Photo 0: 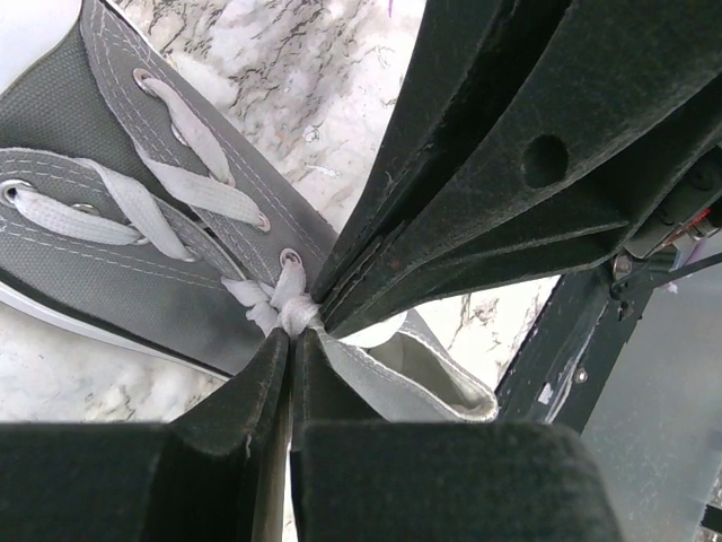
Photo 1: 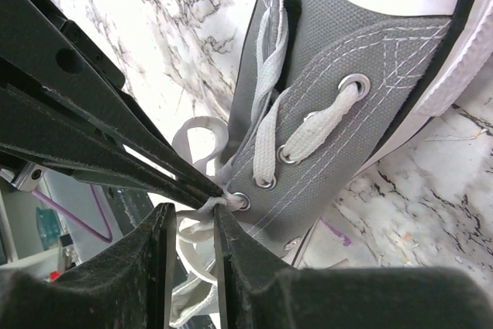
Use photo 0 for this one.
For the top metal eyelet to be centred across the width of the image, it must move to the right.
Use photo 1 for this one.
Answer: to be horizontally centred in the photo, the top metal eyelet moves left.
